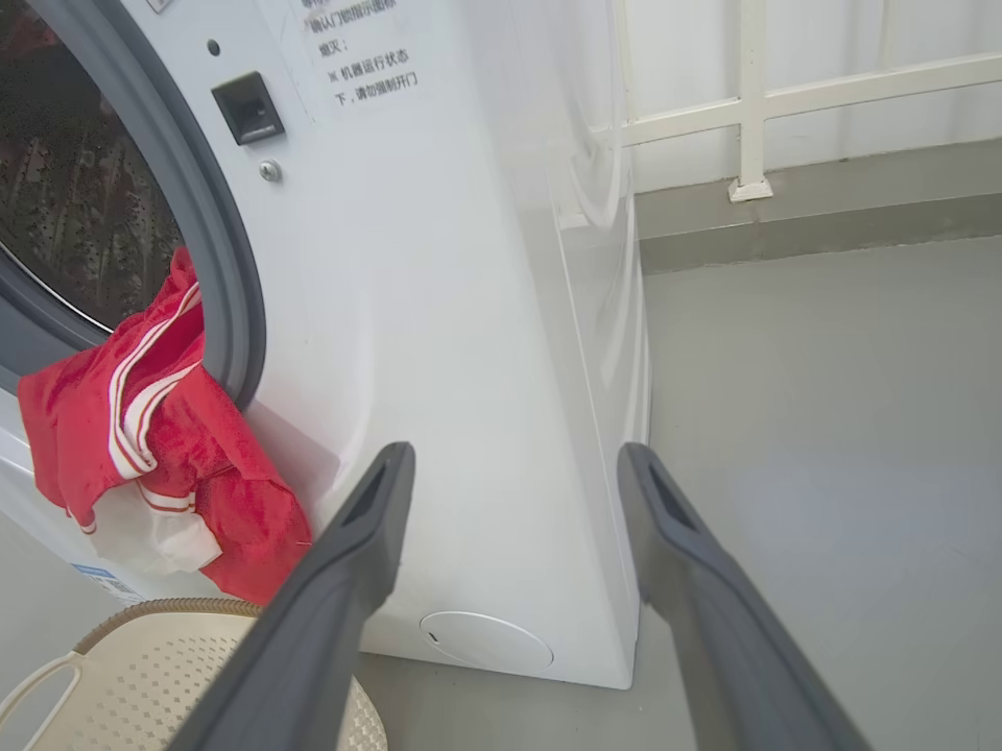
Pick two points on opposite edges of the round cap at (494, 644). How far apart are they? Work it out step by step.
True span ~ 9.9 cm
Endpoints: (420, 629), (553, 656)
Apparent span = sqrt((553 - 420)**2 + (656 - 629)**2) = 136 px
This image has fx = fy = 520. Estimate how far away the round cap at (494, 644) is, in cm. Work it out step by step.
Distance from the camera = focal length * true span / apparent span = 520 * 9.9 / 136 = 37.9 cm
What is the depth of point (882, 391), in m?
0.545
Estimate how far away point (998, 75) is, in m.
0.648
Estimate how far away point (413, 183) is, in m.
0.157
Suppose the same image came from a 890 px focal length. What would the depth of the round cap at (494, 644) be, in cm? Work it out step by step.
Distance from the camera = focal length * true span / apparent span = 890 * 9.9 / 136 = 64.8 cm
